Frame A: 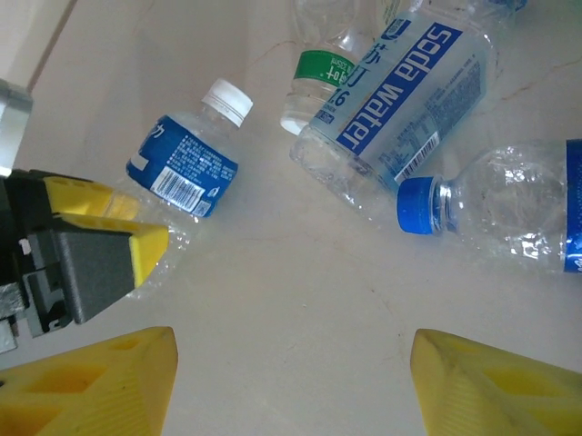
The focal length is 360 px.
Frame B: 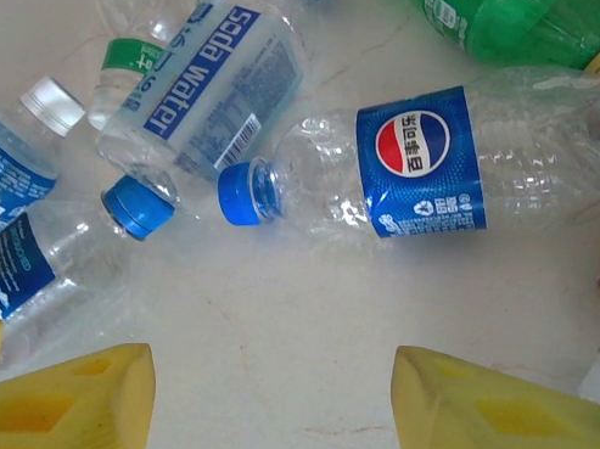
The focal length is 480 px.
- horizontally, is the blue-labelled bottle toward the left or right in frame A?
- right
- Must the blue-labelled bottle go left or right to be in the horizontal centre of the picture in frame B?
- right
